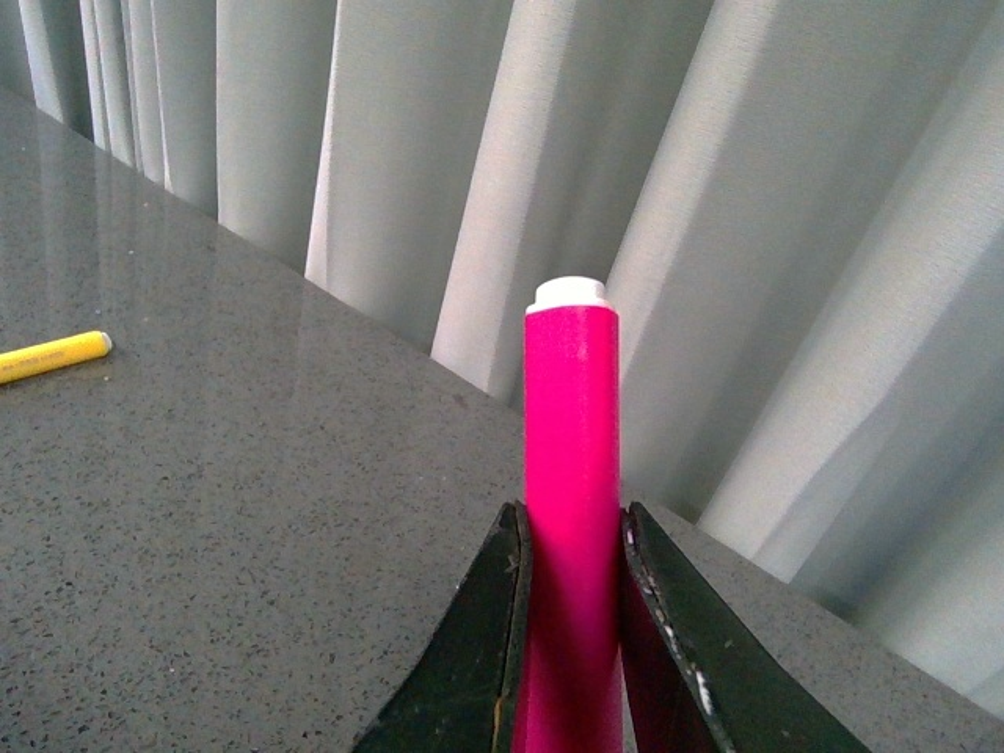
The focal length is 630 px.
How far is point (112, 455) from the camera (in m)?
0.337
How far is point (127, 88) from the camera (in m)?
0.645
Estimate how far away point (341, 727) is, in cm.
24.6
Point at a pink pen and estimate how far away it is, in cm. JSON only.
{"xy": [570, 691], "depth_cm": 8.5}
